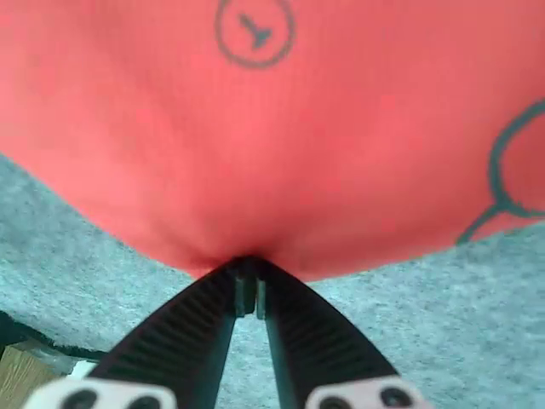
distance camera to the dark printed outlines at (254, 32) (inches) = 3.3
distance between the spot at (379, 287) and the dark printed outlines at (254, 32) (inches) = 3.8
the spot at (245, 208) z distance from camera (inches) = 4.7
